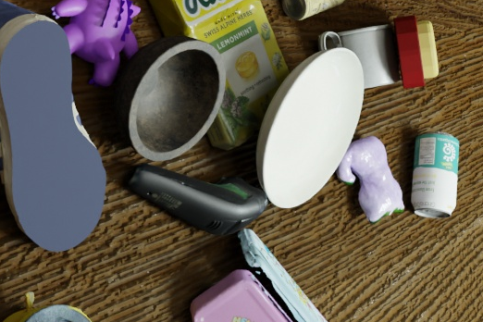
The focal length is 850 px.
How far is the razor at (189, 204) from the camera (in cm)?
83.1
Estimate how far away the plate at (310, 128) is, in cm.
91.0
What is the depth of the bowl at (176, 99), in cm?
80.3
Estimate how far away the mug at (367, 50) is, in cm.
99.0
